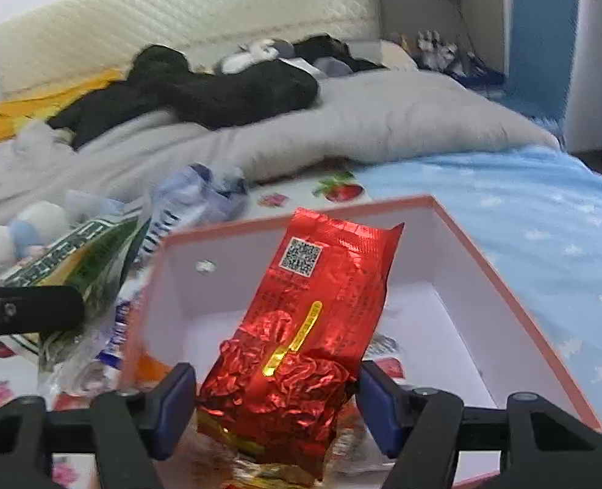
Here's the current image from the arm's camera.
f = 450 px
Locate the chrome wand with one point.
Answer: not in the image
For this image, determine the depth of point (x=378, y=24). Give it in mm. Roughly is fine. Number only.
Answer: 1879
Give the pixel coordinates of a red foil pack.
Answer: (x=315, y=320)
